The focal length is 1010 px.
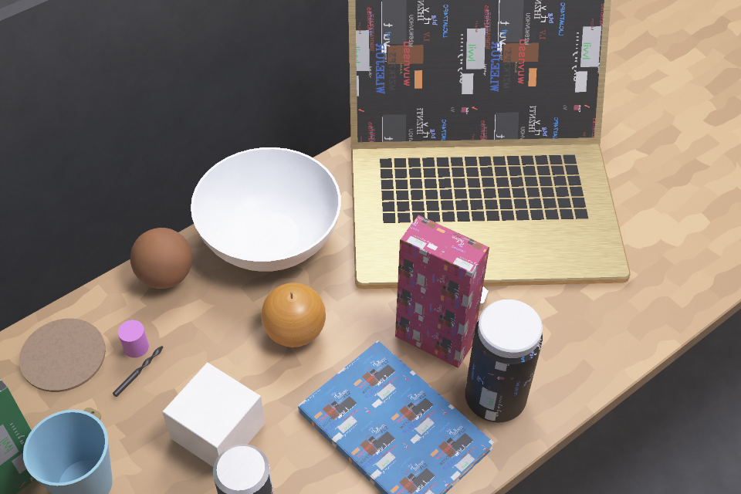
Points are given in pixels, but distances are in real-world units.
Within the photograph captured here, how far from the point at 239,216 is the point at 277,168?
7.9 centimetres

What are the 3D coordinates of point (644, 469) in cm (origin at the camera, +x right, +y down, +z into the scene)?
(47.6, 38.7, 174.8)

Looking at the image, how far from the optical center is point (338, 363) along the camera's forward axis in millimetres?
1168

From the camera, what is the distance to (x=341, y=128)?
174.2cm

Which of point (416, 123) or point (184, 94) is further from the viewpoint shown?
point (184, 94)

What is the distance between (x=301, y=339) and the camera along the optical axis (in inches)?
45.01

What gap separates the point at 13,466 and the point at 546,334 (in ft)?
1.999

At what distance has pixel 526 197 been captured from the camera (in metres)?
1.310

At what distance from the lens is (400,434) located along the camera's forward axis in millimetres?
1097

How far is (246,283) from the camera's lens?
1.237 m

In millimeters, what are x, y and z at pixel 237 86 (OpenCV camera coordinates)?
(-199, -241, 1504)

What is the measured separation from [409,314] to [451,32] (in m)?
0.398

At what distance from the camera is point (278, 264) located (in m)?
1.184

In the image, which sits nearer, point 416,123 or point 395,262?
point 395,262

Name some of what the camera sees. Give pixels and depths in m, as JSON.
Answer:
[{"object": "box", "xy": [439, 289], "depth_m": 1.071}, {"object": "cylinder", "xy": [133, 339], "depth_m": 1.145}]

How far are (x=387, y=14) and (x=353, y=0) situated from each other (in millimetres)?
47

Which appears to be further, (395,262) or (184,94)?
(184,94)

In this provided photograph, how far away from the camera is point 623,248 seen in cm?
125.9
